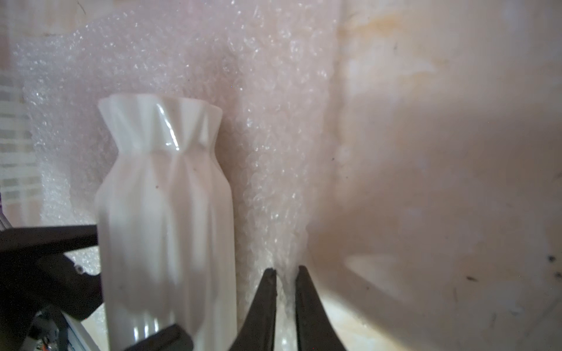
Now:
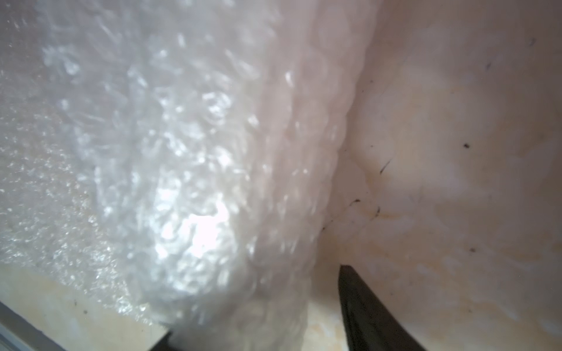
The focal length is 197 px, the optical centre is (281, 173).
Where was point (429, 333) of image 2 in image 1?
out of view
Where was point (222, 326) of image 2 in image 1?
moved
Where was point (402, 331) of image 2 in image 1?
on the gripper
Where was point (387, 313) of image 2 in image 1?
on the gripper
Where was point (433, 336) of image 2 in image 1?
out of view
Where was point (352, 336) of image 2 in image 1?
on the gripper
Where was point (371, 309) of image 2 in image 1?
on the gripper
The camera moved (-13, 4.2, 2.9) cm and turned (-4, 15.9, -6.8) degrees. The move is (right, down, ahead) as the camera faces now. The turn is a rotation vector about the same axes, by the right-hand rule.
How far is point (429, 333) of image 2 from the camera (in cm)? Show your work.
In image 1: out of view, so can't triangulate
Depth ≈ 9.5 cm
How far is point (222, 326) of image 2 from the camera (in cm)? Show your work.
In image 1: it moved, so can't triangulate
Depth ≈ 6.3 cm
